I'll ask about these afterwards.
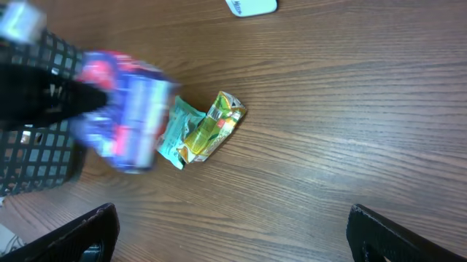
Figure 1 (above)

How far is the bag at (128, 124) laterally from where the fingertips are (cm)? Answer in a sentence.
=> Centering the tool tip on the bag at (128, 124) calls for a sideways translation of 11.9 cm left.
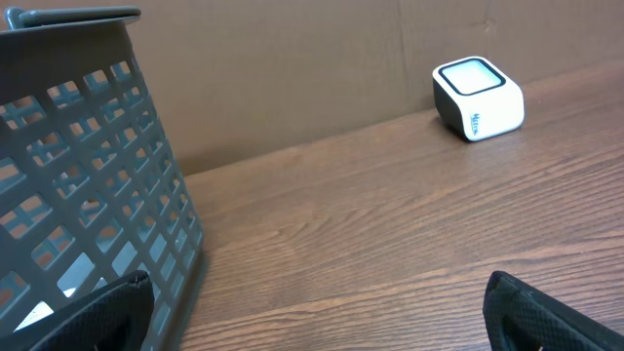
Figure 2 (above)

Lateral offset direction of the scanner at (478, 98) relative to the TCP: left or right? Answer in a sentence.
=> The scanner at (478, 98) is positioned to the gripper's right.
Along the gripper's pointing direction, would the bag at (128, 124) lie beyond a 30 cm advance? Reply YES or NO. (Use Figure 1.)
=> NO.
